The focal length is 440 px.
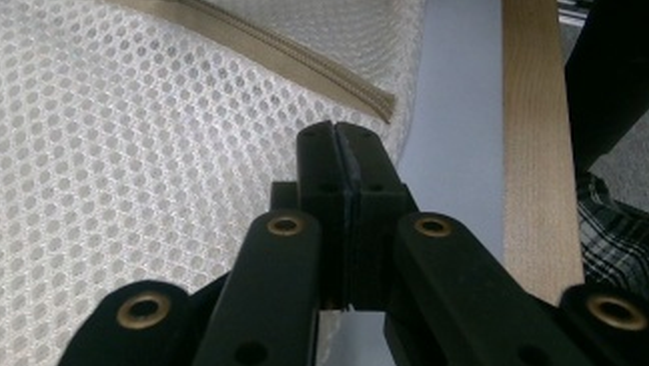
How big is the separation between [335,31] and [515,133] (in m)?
0.072

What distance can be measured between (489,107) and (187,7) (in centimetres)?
9.6

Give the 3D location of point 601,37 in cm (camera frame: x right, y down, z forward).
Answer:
(17.8, -9.4, 28.4)

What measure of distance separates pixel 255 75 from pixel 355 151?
0.039m

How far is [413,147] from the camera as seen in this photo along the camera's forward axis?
4.91 inches

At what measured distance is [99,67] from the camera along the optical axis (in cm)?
11.0

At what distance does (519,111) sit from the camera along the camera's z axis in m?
0.157

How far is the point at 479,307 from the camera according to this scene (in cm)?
5.6

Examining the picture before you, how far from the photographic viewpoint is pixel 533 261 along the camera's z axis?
0.438ft

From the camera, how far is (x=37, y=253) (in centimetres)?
9.1

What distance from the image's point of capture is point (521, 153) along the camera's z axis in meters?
0.150

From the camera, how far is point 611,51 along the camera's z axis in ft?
0.934

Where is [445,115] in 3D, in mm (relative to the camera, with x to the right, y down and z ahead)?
(36, -21, 132)

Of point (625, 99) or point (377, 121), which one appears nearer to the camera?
point (377, 121)

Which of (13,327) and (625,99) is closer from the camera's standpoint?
(13,327)

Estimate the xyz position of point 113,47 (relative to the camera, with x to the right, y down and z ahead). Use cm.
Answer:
(-5.6, -3.6, 11.2)

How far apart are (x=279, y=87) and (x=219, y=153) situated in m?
0.023

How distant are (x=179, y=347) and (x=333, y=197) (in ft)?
0.111

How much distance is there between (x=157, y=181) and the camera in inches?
4.00

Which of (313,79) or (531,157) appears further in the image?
(531,157)

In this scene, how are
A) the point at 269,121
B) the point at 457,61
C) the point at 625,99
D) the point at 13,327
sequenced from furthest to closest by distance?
1. the point at 625,99
2. the point at 457,61
3. the point at 269,121
4. the point at 13,327

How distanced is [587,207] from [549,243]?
0.125 meters

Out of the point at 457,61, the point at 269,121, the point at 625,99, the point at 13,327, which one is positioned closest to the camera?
the point at 13,327
